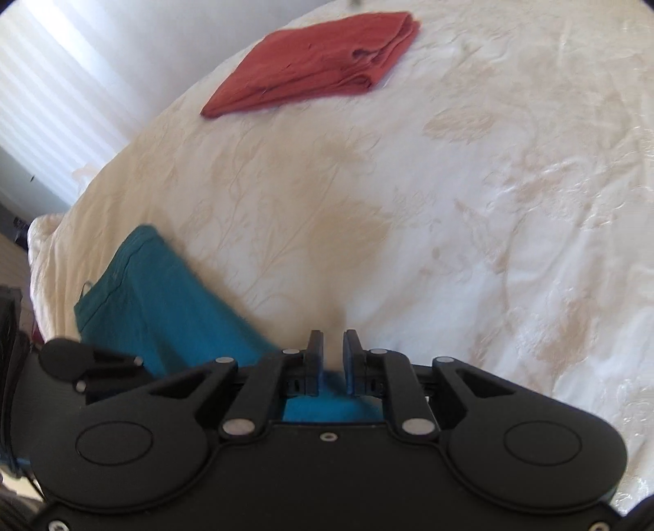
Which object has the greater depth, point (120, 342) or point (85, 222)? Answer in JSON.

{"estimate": "point (85, 222)"}

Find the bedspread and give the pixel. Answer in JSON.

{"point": [449, 204]}

